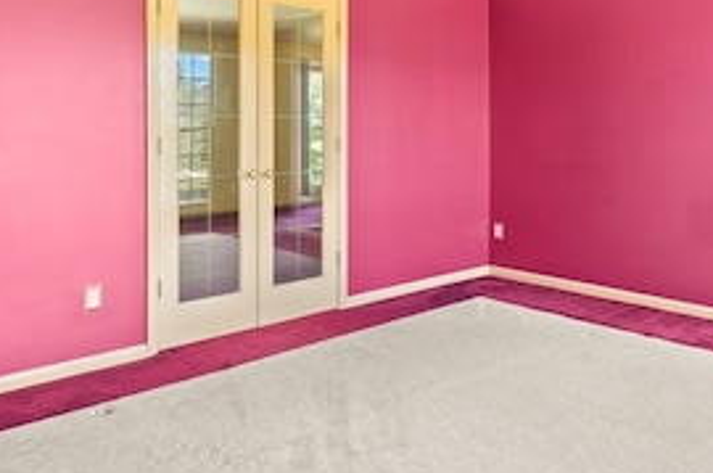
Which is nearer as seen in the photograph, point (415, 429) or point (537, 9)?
point (415, 429)

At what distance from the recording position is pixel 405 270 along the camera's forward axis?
5588 millimetres

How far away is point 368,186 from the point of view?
523cm

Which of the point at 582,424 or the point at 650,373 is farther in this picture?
the point at 650,373

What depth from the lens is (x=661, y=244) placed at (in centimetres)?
498

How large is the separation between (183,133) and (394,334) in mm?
1786

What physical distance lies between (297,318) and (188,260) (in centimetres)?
93

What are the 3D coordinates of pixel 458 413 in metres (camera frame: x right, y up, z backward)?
(0.47, -0.77, -3.35)

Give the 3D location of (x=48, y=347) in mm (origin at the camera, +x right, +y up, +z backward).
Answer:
(-1585, -535, -3808)

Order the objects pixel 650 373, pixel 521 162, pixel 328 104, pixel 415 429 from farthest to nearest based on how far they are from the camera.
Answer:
pixel 521 162 → pixel 328 104 → pixel 650 373 → pixel 415 429

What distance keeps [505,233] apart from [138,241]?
321cm

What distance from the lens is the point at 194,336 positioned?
4.38 meters

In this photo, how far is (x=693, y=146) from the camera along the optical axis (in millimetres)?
4709

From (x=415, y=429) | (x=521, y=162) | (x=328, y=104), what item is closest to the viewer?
(x=415, y=429)

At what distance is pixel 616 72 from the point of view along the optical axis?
502cm

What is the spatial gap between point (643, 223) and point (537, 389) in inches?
80.1

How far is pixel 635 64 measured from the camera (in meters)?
4.91

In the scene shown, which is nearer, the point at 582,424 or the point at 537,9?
the point at 582,424

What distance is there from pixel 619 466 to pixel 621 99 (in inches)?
119

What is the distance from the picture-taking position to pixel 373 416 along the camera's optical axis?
3324mm

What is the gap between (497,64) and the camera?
5.84m

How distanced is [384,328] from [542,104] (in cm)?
230

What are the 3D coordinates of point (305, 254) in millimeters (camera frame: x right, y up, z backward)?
(-349, -88, -4937)
